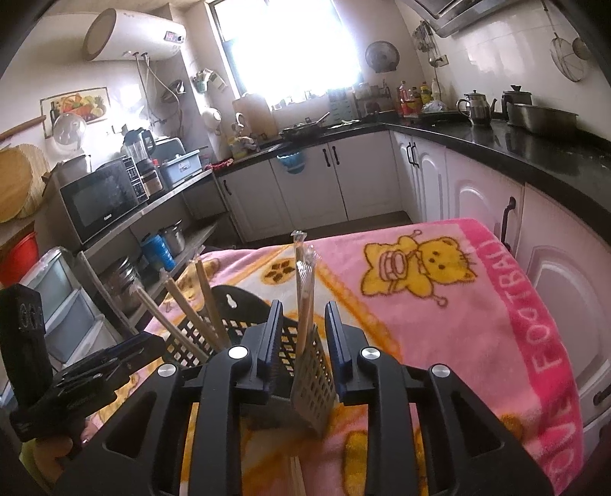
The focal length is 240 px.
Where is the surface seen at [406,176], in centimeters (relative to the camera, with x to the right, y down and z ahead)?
(60.4, -43.5, 123.3)

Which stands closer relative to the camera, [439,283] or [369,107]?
[439,283]

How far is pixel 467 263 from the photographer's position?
342 mm

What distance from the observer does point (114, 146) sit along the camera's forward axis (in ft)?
3.414

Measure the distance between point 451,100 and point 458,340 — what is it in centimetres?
170.9

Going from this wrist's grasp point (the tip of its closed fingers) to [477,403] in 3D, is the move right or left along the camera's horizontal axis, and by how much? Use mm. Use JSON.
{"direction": "right", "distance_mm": 53}

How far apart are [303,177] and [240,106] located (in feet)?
3.268

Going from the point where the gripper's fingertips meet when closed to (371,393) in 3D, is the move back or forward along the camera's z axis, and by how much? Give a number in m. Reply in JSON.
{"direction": "back", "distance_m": 0.065}

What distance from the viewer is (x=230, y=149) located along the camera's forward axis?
1931 millimetres

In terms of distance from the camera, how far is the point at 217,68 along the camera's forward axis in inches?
61.87

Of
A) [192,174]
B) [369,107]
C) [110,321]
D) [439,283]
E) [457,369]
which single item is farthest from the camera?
[369,107]

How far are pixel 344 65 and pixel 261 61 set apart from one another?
2.507 ft

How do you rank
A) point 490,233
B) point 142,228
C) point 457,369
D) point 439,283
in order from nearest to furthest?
point 457,369, point 439,283, point 490,233, point 142,228

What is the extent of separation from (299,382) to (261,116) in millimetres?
2105

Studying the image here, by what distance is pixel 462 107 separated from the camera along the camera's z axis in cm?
108.6

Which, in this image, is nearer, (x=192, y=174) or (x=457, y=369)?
(x=457, y=369)

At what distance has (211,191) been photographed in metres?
1.643

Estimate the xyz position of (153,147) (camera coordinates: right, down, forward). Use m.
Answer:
(-0.840, -0.580, 1.025)

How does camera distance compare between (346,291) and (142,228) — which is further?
(142,228)

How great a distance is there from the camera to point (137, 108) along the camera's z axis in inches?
46.93

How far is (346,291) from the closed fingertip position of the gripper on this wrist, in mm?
273

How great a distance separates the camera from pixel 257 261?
0.569 m

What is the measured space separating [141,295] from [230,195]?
1557 millimetres

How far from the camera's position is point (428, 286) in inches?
13.16

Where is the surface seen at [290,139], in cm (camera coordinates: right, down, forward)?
(-9.0, -75.4, 146.2)

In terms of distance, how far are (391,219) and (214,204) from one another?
131.5 cm

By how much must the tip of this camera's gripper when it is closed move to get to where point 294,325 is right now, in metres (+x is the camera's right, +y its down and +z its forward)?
(-0.010, 0.032, 0.078)
